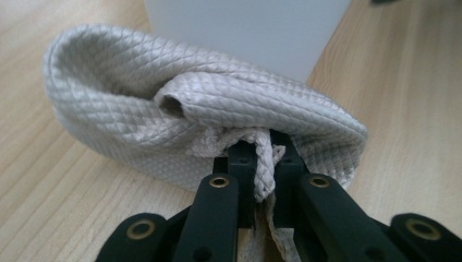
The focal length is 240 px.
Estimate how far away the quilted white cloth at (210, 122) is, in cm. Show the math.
Actual span ~ 12.5 cm
Edges: (44, 67), (353, 170)
Apparent span = sqrt((353 - 44)**2 + (170 - 67)**2) = 326 px
Depth = focal length * actual span / apparent span = 240 * 12.5 / 326 = 9.2 cm
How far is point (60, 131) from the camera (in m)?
0.140
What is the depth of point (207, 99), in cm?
7.9
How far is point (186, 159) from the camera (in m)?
0.103
